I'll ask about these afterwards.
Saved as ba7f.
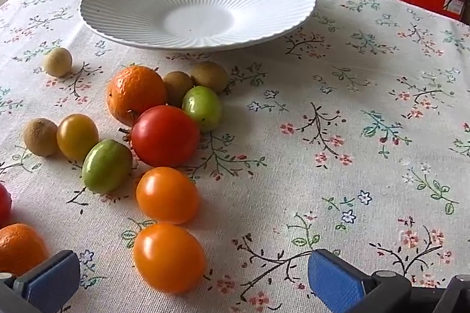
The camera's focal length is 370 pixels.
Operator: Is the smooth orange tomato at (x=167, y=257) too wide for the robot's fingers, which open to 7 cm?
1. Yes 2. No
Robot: 2
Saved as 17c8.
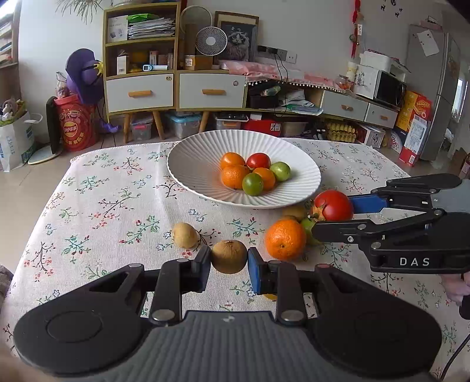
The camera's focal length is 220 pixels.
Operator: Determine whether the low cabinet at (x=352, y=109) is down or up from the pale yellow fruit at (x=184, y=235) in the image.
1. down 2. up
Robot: 2
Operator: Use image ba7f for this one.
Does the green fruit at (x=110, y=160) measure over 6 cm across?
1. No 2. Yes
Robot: 1
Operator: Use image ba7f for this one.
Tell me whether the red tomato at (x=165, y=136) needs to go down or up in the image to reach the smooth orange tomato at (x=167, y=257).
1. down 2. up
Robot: 1
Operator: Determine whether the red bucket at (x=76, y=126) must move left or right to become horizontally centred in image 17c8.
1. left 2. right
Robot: 2
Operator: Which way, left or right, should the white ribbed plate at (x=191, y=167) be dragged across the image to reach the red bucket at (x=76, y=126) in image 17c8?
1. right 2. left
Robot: 2
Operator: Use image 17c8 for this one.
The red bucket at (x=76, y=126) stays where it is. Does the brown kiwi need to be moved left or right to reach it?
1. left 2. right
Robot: 1
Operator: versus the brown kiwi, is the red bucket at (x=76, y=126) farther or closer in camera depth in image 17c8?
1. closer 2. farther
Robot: 2
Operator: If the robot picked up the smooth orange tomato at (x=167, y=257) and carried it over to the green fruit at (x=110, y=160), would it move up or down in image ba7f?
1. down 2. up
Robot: 2
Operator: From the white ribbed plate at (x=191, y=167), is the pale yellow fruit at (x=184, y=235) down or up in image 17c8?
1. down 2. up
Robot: 1
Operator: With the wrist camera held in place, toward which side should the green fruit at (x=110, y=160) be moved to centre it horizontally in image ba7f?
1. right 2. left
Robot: 1
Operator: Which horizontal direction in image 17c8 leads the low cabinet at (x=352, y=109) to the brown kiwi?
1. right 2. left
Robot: 2
